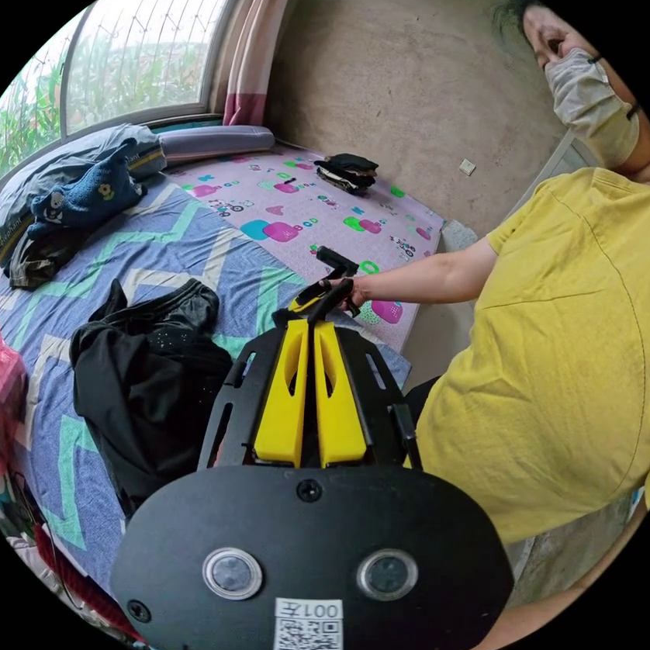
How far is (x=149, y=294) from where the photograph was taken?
0.51 metres

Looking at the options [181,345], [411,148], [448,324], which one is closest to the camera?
[181,345]

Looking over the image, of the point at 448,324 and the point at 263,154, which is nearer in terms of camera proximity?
the point at 263,154

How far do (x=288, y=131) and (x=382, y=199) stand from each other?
4.431ft

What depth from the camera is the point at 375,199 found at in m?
1.56

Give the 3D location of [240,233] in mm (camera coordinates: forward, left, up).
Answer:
(765, 325, 353)

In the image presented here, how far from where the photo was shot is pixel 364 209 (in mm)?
1382

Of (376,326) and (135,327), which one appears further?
(376,326)

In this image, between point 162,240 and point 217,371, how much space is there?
580mm

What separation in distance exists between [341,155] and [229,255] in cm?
132.2

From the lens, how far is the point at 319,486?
0.05 metres

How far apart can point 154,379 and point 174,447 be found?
0.13 meters

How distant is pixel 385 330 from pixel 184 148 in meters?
1.69

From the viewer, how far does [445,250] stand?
5.967 feet

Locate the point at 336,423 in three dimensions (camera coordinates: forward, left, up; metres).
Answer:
(0.071, -0.004, -0.034)

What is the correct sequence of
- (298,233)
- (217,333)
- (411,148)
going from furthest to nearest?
(411,148)
(298,233)
(217,333)

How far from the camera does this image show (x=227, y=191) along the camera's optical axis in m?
1.02

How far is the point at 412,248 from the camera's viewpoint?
127.2cm

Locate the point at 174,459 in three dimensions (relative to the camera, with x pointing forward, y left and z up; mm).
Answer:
(260, 242, -218)

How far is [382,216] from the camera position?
1412 mm

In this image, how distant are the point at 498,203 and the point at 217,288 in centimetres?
212.3

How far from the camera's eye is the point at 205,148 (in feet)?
3.67

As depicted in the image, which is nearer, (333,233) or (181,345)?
(181,345)
